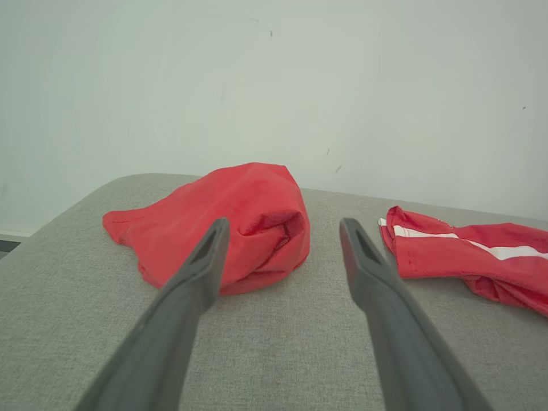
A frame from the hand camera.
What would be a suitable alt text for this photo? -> Two crumpled pieces of red fabric lie on a grey surface in front of a pale wall, with two gripper fingers in the foreground.
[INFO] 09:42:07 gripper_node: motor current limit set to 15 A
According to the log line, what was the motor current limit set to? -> 15 A
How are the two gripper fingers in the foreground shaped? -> They are long and narrow, tapering to rounded tips.
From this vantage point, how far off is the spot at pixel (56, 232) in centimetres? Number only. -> 33.1
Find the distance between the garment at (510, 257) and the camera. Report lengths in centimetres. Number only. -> 30.9
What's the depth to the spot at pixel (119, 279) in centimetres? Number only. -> 27.1
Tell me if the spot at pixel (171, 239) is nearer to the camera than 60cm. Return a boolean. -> true
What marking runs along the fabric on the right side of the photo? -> A white stripe runs along the fabric on the right.
